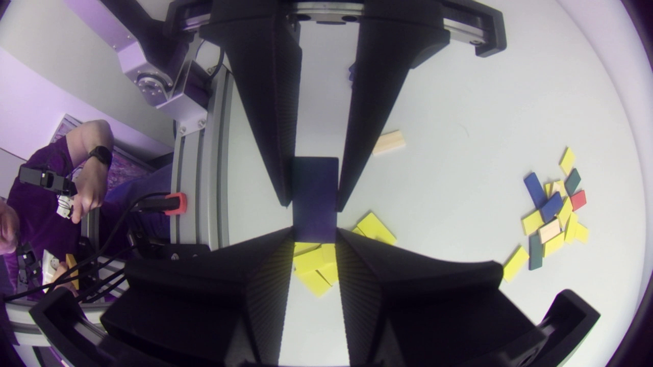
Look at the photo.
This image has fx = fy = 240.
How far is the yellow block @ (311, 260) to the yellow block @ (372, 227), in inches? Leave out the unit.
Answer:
2.9
